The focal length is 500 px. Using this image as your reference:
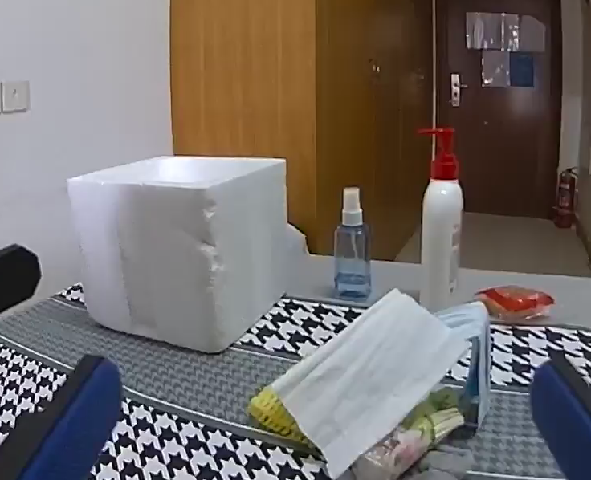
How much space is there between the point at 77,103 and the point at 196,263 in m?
1.19

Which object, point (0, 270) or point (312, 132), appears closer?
point (0, 270)

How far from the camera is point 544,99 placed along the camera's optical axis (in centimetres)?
338.5

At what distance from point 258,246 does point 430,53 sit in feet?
11.85

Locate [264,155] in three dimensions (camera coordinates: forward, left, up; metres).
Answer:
(1.691, 0.108, 0.293)

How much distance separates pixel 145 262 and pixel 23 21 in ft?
3.62

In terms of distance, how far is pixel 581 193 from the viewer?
3.17 metres

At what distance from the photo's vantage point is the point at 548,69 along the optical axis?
330.4 centimetres

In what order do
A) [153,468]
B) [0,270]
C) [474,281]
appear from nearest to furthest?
[0,270] < [153,468] < [474,281]

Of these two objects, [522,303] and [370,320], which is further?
[522,303]

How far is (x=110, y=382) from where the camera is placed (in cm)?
10.5

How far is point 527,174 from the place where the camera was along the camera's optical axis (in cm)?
360.1

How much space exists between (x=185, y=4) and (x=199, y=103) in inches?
15.14

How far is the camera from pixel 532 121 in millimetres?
3476

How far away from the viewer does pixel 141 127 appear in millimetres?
1658

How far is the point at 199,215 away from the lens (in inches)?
16.31

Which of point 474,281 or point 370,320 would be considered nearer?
point 370,320

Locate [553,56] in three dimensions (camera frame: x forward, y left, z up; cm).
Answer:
(325.6, -199.8, 141.9)

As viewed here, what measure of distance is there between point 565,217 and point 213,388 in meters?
3.64

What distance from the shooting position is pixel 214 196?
0.42 metres

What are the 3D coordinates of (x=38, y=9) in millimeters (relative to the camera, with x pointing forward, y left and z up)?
(1153, 743, 644)

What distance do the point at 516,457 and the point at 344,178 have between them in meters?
1.66

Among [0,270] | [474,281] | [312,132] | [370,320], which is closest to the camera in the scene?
[0,270]
